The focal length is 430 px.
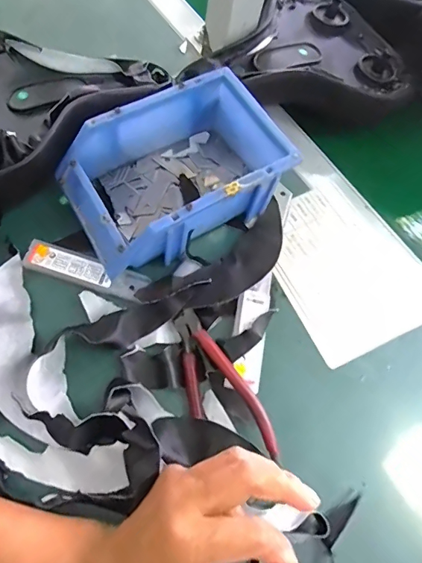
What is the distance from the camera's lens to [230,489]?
0.833ft

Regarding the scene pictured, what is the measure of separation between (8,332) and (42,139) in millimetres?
161

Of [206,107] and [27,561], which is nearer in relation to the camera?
[27,561]

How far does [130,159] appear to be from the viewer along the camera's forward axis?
400 mm

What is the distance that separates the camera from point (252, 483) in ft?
0.837

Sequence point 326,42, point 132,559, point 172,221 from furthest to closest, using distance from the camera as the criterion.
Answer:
1. point 326,42
2. point 172,221
3. point 132,559

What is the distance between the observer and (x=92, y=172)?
382 mm

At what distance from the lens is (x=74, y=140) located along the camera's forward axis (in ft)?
1.128

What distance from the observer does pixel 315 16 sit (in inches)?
18.71

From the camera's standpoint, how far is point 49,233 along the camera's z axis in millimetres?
395

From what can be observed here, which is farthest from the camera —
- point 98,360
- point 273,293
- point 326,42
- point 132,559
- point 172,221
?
point 326,42

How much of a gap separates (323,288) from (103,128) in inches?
9.40

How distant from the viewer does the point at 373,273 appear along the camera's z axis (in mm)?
413

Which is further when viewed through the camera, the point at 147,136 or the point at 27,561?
the point at 147,136

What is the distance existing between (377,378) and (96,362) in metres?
0.228

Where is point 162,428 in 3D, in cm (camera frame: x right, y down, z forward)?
(-3.7, 10.8, 33.3)

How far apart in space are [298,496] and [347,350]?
14.6cm

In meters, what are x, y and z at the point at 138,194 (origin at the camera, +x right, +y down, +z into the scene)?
(-0.068, -0.082, 0.393)

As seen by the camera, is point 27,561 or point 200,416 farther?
point 200,416

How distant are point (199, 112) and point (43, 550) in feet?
1.177

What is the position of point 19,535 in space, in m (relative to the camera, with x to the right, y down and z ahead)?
(-0.115, 0.150, 0.267)

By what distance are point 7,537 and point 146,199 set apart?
0.268 metres

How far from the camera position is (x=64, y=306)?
13.79 inches
